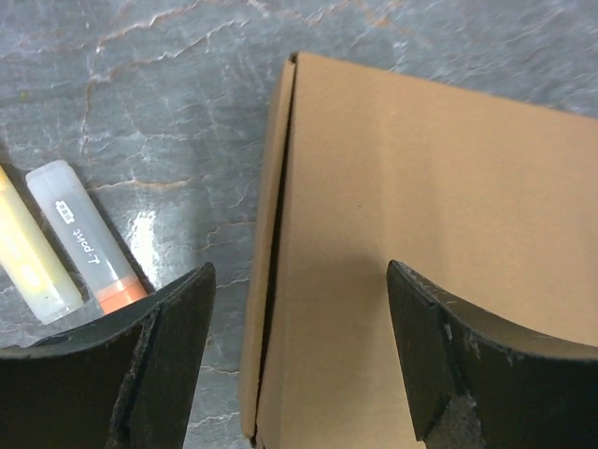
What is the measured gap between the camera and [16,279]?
0.190 meters

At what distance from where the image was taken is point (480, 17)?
0.875 ft

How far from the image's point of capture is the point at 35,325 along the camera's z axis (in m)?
0.203

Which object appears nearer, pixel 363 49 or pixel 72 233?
pixel 72 233

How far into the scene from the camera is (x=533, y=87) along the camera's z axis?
279 millimetres

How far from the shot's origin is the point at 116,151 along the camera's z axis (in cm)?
21.2

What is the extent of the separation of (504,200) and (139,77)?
0.699 ft

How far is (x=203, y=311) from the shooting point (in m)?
0.133

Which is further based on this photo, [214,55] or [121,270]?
[214,55]

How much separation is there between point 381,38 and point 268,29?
78 millimetres

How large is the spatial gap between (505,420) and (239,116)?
207 mm

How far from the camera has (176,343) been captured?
104 mm

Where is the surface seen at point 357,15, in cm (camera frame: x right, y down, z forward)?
(3.6, -14.1, 24.4)

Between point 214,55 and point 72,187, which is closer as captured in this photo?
point 72,187

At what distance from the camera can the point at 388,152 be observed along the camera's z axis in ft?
0.559

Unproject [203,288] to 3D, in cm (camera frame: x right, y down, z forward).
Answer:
(-3.7, 2.3, 13.3)

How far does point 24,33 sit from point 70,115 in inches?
1.92

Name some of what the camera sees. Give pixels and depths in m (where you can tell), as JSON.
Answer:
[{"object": "yellow stick", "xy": [29, 256], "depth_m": 0.190}, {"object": "clear tube", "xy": [90, 238]}]
